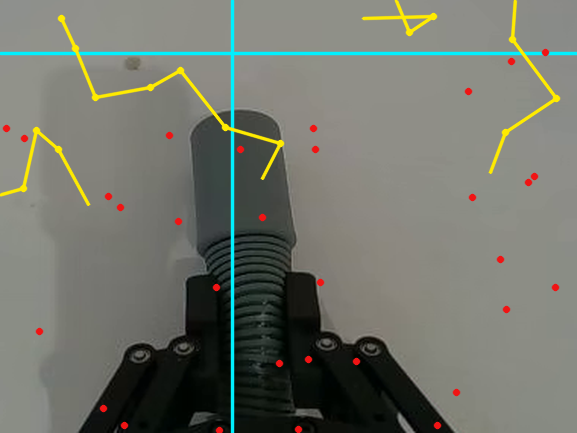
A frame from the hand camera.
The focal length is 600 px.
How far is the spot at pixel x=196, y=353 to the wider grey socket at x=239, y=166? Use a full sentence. Measured in 3D, the distance from the spot at pixel x=196, y=353 to the wider grey socket at x=239, y=166 is 54mm.
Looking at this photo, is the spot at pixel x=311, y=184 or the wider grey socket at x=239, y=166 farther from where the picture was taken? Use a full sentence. In terms of distance to the camera, between the spot at pixel x=311, y=184 and the wider grey socket at x=239, y=166 the larger belongs to the spot at pixel x=311, y=184.
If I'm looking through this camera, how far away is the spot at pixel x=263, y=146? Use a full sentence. Along the camera's viewing axis, the spot at pixel x=263, y=146 is 174mm out.
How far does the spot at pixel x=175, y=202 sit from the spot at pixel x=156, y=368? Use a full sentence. Between the spot at pixel x=156, y=368 and the spot at pixel x=175, y=202, the distance is 64mm.
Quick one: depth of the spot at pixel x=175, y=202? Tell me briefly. The spot at pixel x=175, y=202 sits 191mm from the camera.
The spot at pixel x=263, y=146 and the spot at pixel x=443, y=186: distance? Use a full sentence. Between the spot at pixel x=263, y=146 and the spot at pixel x=443, y=186, the distance is 66mm.
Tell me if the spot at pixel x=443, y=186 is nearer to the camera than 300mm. yes
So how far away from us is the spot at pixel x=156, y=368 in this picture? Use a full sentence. In camera coordinates, the spot at pixel x=156, y=368 has a depth of 143mm.
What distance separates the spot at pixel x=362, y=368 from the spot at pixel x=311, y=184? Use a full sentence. The spot at pixel x=362, y=368 and the spot at pixel x=311, y=184 are 70mm apart.
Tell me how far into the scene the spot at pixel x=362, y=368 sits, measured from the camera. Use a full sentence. In this image, the depth of the spot at pixel x=362, y=368 is roughly 148mm.
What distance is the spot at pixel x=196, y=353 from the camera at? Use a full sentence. The distance from the camera to the spot at pixel x=196, y=353 comes out to 145mm.
